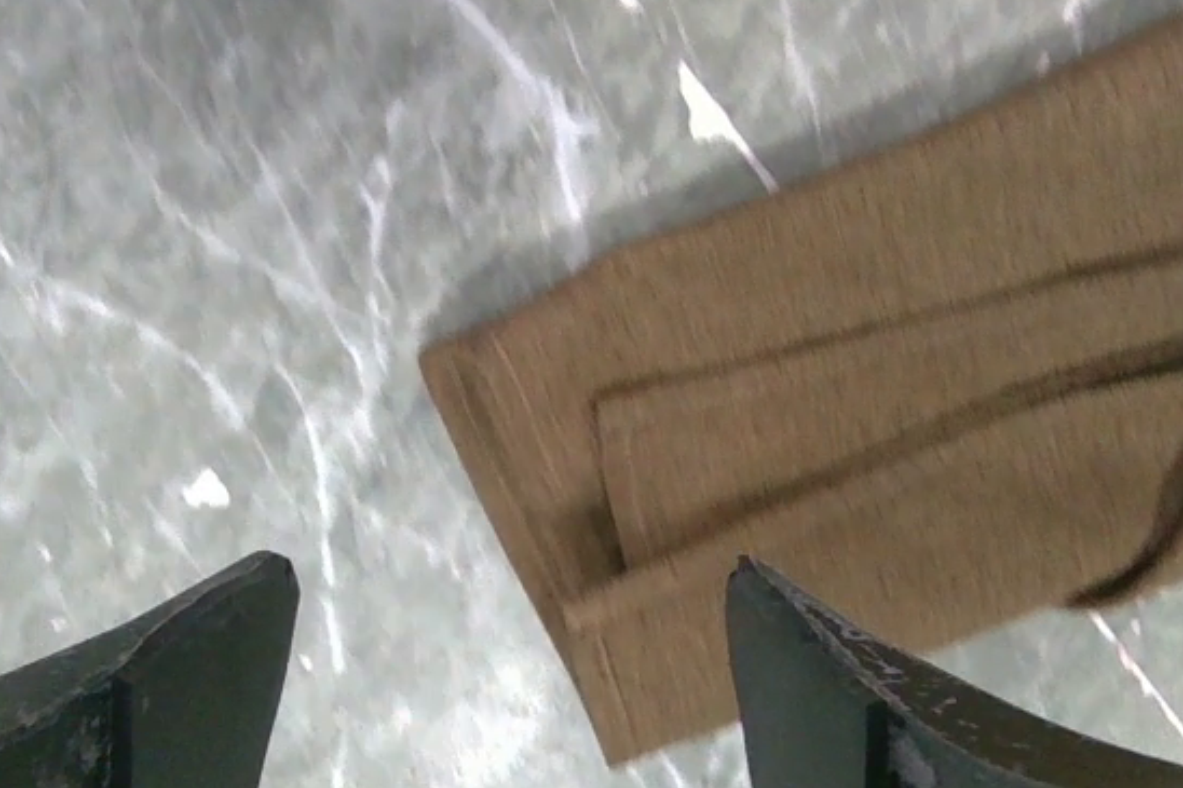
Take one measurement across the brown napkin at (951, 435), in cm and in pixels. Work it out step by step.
True span ≈ 14.6 cm
Endpoints: (838, 172), (1027, 612)
Span in pixels = √((1027 − 838)² + (612 − 172)²) = 479 px
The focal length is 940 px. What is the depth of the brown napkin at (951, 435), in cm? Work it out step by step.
Depth = focal length × true span / span in pixels = 940 × 14.6 / 479 = 28.7 cm
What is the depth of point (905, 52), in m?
0.255
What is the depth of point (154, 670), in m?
0.096
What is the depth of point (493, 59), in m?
0.247
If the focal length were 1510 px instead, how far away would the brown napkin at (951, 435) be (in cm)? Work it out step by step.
Depth = focal length × true span / span in pixels = 1510 × 14.6 / 479 = 46.0 cm
